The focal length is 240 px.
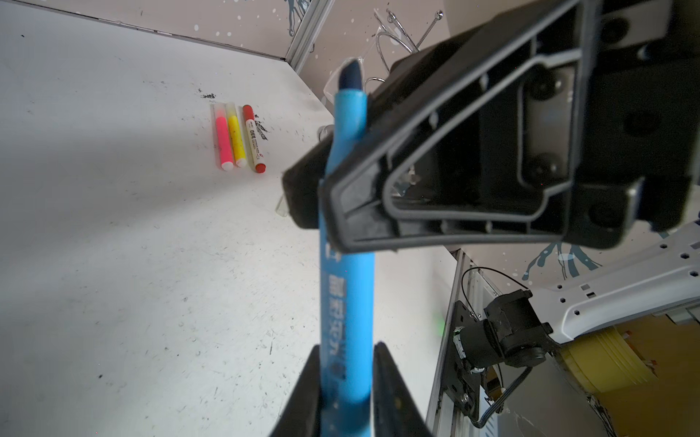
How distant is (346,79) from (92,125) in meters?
0.360

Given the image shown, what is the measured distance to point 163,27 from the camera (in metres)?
0.466

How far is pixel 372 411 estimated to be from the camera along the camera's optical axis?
0.078m

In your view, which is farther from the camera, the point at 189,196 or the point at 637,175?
the point at 189,196

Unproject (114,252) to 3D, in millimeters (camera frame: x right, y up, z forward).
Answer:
(-212, -33, 223)

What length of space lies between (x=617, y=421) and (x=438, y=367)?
686 mm

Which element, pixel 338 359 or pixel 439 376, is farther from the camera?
pixel 439 376

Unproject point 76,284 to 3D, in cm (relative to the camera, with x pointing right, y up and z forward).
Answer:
(-21.7, -5.4, 19.6)

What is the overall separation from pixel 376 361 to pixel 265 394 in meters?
0.208

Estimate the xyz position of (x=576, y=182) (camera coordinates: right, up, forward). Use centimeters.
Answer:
(7.0, 0.9, 7.5)

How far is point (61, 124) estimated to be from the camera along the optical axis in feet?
0.836

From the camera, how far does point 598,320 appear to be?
31.0 centimetres

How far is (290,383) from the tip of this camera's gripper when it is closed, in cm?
20.0

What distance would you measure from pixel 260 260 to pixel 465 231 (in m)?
0.282

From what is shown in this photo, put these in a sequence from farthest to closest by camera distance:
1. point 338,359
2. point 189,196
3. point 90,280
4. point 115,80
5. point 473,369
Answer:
1. point 473,369
2. point 115,80
3. point 189,196
4. point 90,280
5. point 338,359

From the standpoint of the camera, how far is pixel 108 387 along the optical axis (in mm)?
177

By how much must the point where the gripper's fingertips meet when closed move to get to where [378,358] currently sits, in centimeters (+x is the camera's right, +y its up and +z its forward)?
(1.0, 0.5, -1.2)

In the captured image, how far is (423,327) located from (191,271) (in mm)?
358

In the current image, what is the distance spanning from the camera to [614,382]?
1.877 ft

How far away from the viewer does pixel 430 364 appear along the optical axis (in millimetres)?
383

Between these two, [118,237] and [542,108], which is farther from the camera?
[118,237]

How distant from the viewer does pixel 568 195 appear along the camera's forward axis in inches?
2.94

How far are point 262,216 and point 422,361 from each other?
0.314 metres

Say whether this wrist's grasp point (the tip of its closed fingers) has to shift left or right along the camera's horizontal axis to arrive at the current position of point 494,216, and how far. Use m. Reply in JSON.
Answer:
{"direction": "right", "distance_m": 0.040}

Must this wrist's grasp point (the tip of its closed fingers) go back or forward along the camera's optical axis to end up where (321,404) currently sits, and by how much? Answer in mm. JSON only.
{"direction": "back", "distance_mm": 24}

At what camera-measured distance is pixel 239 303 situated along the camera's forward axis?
264 millimetres

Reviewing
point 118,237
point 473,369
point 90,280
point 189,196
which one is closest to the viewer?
point 90,280
